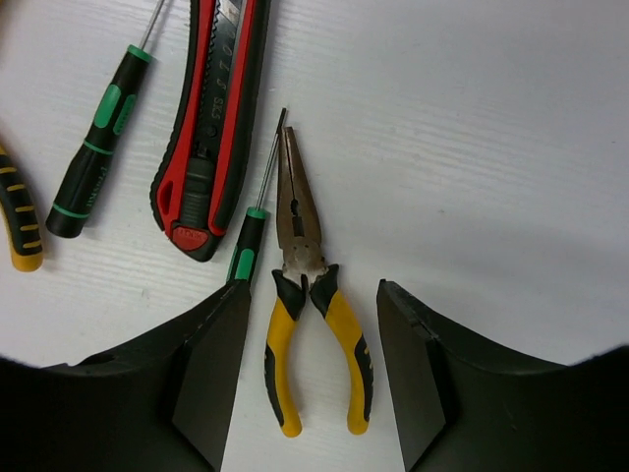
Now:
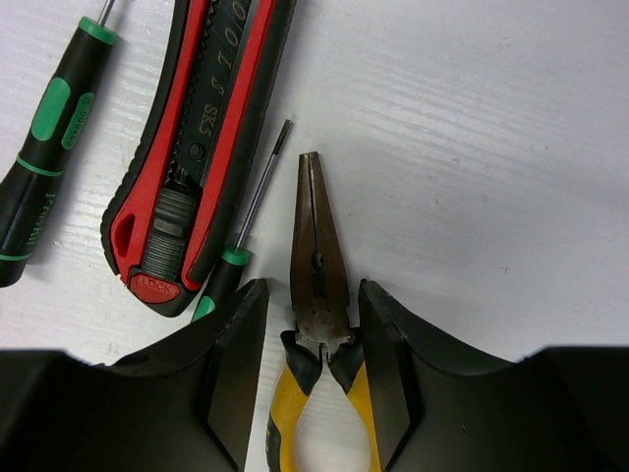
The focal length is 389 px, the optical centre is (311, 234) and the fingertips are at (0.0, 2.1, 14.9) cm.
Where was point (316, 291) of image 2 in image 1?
[296, 231]
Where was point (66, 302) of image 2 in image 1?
[117, 254]
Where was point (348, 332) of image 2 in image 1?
[322, 265]
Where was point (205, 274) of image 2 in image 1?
[226, 221]
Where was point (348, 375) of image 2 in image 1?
[324, 300]
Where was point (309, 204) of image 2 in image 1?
[286, 163]
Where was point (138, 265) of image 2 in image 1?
[177, 219]
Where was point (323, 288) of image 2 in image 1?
[301, 228]
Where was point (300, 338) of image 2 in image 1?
[286, 271]
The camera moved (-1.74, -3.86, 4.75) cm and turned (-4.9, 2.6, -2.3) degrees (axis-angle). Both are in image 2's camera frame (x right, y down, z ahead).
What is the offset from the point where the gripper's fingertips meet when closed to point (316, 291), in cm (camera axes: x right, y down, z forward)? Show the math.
Same point in image 1: (296, 231)
Lens distortion: small
Corrected for the turn = (296, 231) rotated by (4.9, -2.6, 2.3) degrees = (279, 197)
Parallax in y = 197 - 291 = -94 px
Pixels from centre = 197 - 234 = -37 px
Depth = (focal length · move down - pixels from centre · move ahead) / parallax = (389 · (-3.86) - (-37) · 4.75) / (-94) = (-1501.54 - (-175.75)) / (-94) = -1325.79 / (-94) = 14.1 cm
Right of the camera = (x - centre x) · depth / focal length = (316 - 311) · 14.1 / 389 = 0.2 cm
Down from the camera = (y - centre y) · depth / focal length = (291 - 234) · 14.1 / 389 = 2.1 cm
From the fingertips = (right, down, depth) - fingertips = (0.2, 2.1, 14.1) - (0.0, 2.1, 14.9) = (0.2, 0.0, -0.8) cm
Would the fingertips close on that exact spot? yes
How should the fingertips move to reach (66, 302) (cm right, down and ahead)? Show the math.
Same point in image 1: (117, 254)
Lens distortion: small
Corrected for the turn = (117, 254) rotated by (4.9, -2.6, 2.3) degrees = (94, 212)
Parallax in y = 212 - 302 = -90 px
Pixels from centre = 212 - 234 = -22 px
Depth = (focal length · move down - pixels from centre · move ahead) / parallax = (389 · (-3.86) - (-22) · 4.75) / (-90) = (-1501.54 - (-104.5)) / (-90) = -1397.04 / (-90) = 15.5 cm
Right of the camera ≈ -9.9 cm
Down from the camera ≈ 2.8 cm
From the fingertips = (right, down, depth) - fingertips = (-9.9, 2.8, 15.5) - (0.0, 2.1, 14.9) = (-9.9, 0.7, 0.6) cm
Would the fingertips close on that exact spot? no
